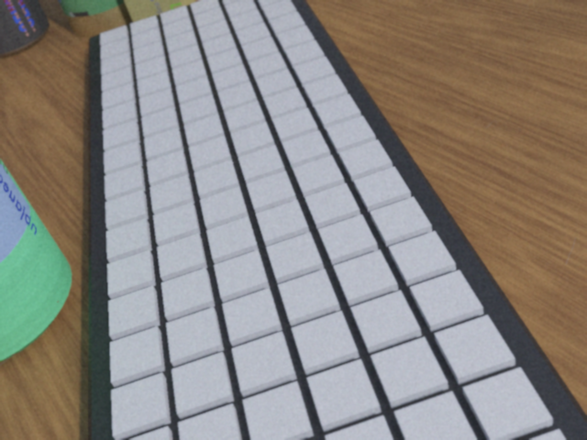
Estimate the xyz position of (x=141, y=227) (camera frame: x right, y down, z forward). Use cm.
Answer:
(-5.8, 0.3, 25.4)

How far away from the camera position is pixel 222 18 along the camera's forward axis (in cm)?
37.6

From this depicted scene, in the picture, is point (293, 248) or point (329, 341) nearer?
point (329, 341)

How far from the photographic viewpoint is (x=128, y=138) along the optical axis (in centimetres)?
30.4

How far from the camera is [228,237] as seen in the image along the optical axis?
0.781 ft

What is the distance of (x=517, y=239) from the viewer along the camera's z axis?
229mm

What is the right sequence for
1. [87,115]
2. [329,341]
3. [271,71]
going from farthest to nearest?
[87,115], [271,71], [329,341]

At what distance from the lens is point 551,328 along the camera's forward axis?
0.200 m

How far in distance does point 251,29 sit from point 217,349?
209mm

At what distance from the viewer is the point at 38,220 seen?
24.6 centimetres

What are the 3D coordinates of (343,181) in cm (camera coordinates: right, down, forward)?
(1.9, -1.4, 24.9)

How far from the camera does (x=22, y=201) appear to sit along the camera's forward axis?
0.769 feet

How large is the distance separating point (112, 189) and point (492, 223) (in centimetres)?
15.2

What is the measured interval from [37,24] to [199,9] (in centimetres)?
13.0

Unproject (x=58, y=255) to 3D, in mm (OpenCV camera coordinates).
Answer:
(-89, 13, 252)

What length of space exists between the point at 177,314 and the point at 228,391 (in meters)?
0.039

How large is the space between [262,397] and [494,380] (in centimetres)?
6.3

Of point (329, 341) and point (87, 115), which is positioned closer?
point (329, 341)

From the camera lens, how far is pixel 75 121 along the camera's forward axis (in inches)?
14.30

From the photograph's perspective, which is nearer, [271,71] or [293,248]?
[293,248]

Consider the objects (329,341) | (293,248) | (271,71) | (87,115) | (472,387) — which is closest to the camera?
(472,387)

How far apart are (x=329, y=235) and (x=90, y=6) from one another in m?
0.284

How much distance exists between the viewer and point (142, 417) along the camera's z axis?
190 mm
